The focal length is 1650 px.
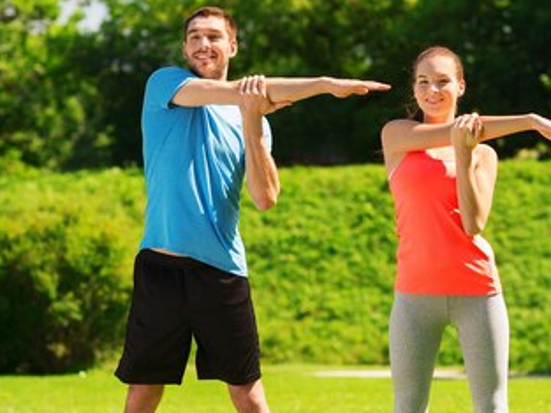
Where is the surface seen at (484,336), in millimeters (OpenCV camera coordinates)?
(818, 509, 6398)

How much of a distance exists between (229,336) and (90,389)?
1287 centimetres

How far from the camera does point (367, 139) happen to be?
42.0 meters

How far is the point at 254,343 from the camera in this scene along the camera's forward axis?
7.04m

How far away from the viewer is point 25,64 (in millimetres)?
46173

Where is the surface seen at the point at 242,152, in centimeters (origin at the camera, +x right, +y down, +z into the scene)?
(-14, -23, 708)

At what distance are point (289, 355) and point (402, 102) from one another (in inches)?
828

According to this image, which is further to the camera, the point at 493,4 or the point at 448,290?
the point at 493,4

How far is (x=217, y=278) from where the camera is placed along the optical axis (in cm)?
693

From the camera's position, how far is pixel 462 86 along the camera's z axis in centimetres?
673

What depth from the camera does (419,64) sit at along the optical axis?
6709 mm

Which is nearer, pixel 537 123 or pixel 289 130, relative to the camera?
pixel 537 123

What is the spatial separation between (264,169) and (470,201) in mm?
963

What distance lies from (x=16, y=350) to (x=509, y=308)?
904 cm

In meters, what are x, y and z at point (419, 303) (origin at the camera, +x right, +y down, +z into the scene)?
(0.57, 0.38, 6.46)

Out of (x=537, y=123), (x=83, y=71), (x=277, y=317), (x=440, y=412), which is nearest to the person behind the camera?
(x=537, y=123)

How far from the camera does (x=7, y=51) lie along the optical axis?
151 ft

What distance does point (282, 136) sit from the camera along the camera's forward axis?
43.8 metres

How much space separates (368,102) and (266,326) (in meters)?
16.2

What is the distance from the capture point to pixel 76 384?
20.6m

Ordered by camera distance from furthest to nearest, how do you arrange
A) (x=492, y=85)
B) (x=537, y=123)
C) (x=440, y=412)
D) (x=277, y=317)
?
1. (x=492, y=85)
2. (x=277, y=317)
3. (x=440, y=412)
4. (x=537, y=123)

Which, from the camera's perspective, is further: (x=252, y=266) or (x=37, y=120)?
(x=37, y=120)

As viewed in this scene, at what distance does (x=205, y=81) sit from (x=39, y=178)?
98.8ft
